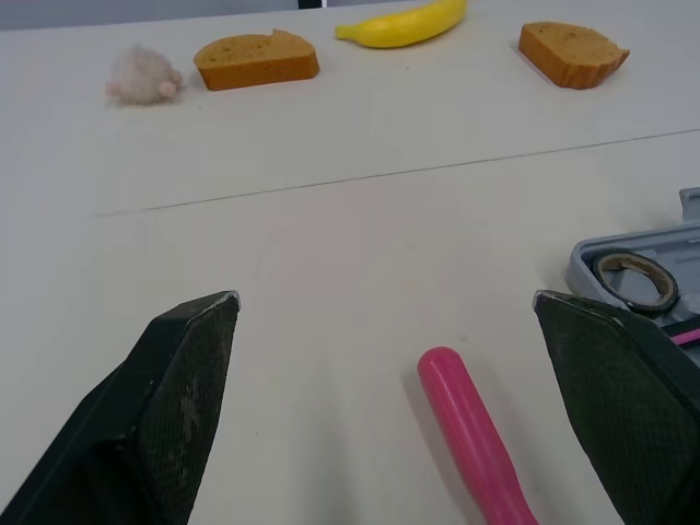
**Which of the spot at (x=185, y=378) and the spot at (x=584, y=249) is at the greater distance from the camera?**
The spot at (x=584, y=249).

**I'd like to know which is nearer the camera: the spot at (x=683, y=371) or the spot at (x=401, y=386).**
The spot at (x=683, y=371).

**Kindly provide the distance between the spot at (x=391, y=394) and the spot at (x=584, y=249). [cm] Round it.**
About 14 cm.

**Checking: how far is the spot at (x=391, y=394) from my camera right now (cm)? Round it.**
About 21 cm.

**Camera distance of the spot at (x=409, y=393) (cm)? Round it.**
About 21 cm.

